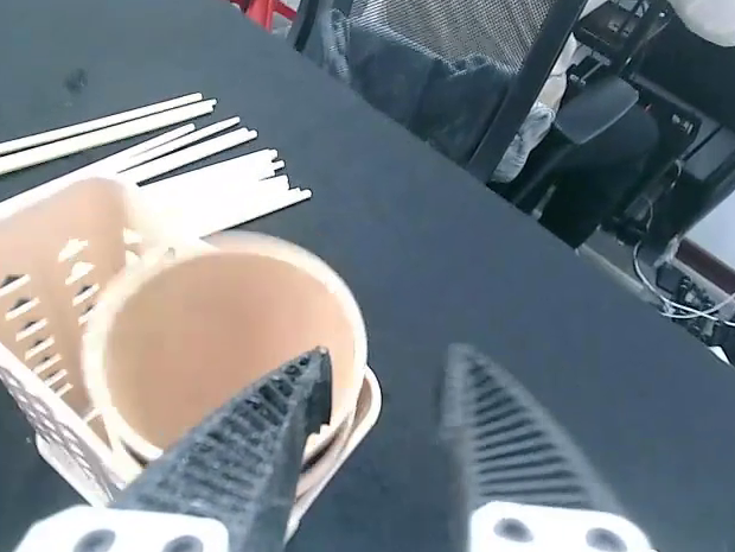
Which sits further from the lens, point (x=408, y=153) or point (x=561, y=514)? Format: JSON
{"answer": "point (x=408, y=153)"}
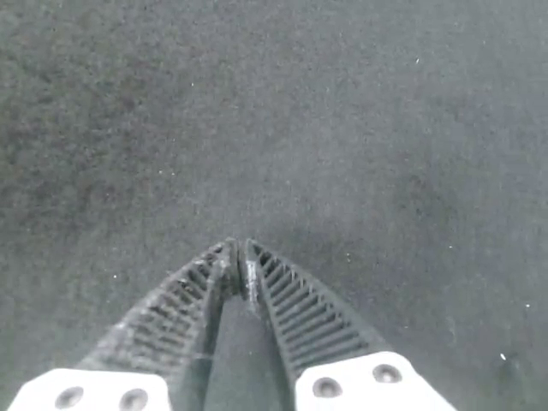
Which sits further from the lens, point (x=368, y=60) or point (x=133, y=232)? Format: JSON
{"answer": "point (x=368, y=60)"}
